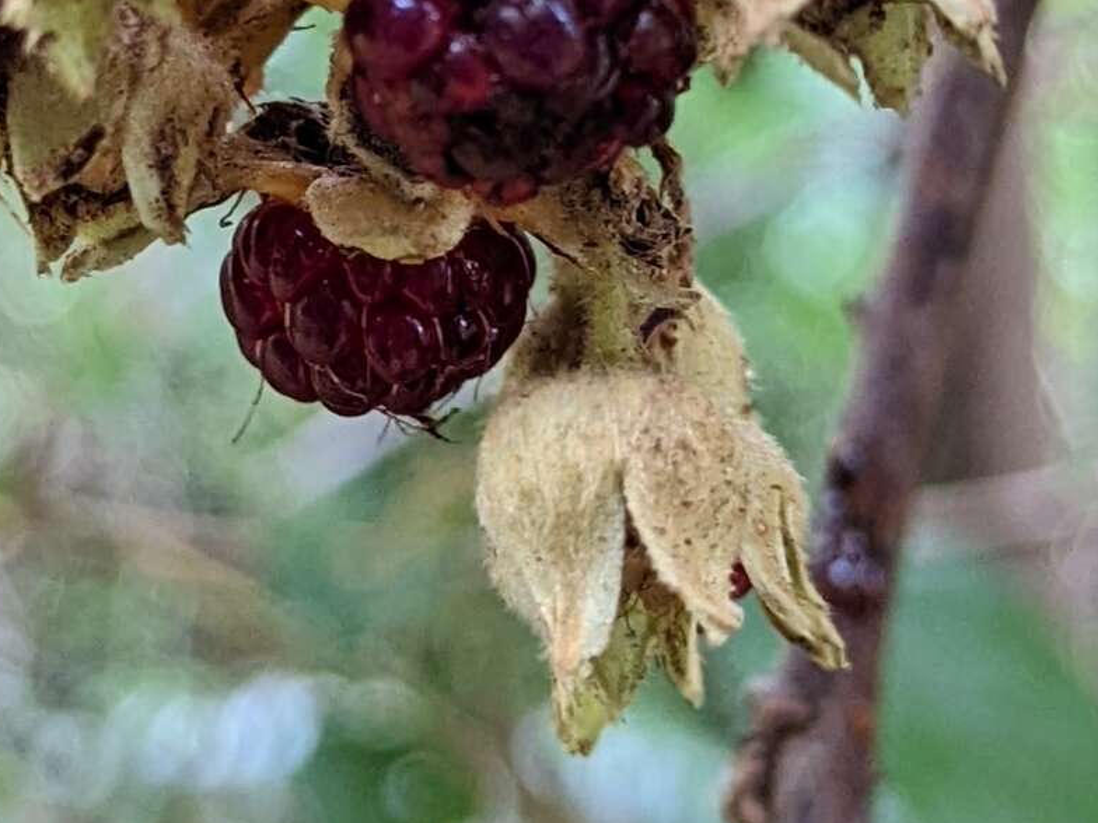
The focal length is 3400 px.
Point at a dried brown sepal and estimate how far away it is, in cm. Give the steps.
Position in the image: (639, 505)
Edge pixels: (570, 294), (691, 694)
Size in pixels = sqrt((691 - 570)^2 + (694 - 294)^2) = 418 px
Real size ≈ 1.6 cm
Distance = focal length * real size / size in pixels = 3400 * 1.6 / 418 = 13.0 cm
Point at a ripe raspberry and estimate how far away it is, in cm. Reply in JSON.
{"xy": [518, 30], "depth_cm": 11.1}
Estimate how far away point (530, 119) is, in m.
0.115
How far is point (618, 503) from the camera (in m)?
0.126
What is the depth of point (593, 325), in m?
0.132
